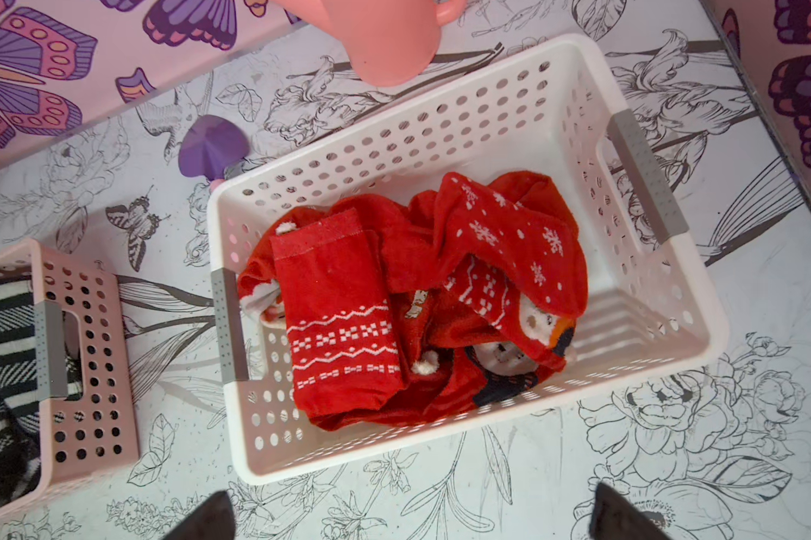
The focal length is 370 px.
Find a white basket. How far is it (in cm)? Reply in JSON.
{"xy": [527, 114], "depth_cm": 29.4}
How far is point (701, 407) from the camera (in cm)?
25.5
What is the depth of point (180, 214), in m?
0.400
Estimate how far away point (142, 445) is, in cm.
35.3
